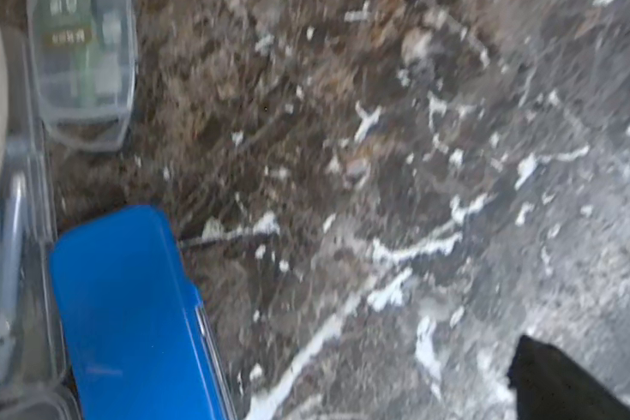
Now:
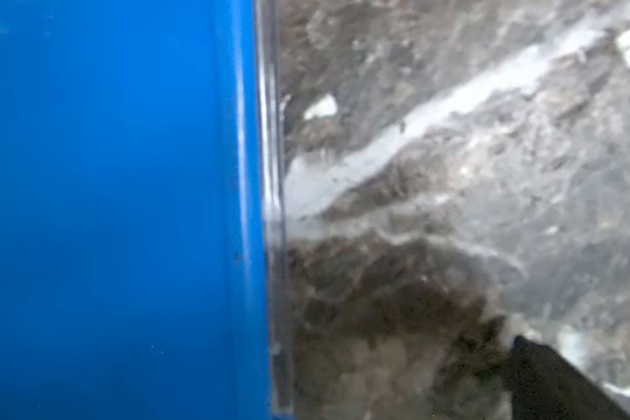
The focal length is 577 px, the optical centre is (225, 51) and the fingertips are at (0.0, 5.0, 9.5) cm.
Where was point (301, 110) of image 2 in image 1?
[247, 376]
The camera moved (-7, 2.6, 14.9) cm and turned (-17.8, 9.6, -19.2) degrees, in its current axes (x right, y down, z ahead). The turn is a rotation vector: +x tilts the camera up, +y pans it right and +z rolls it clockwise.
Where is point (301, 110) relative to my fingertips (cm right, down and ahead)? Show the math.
Same point in image 1: (247, 376)
Lens distortion: small
Corrected for the turn = (247, 376) rotated by (17.8, -9.6, 19.2) degrees = (83, 151)
Parallax in x = 83 - 301 = -218 px
Pixels from centre = 83 - 225 = -142 px
Depth = (focal length * move right - pixels from centre * move ahead) / parallax = (577 * (-7) - (-142) * 14.9) / (-218) = (-4039 - (-2115.8)) / (-218) = -1923.2 / (-218) = 8.8 cm
Right of the camera = (x - centre x) * depth / focal length = (301 - 225) * 8.8 / 577 = 1.2 cm
Down from the camera = (y - centre y) * depth / focal length = (110 - 51) * 8.8 / 577 = 0.9 cm
From the fingertips = (right, down, depth) - fingertips = (1.2, 0.9, 8.8) - (0.0, 5.0, 9.5) = (1.2, -4.1, -0.7) cm
Between the fingers? no
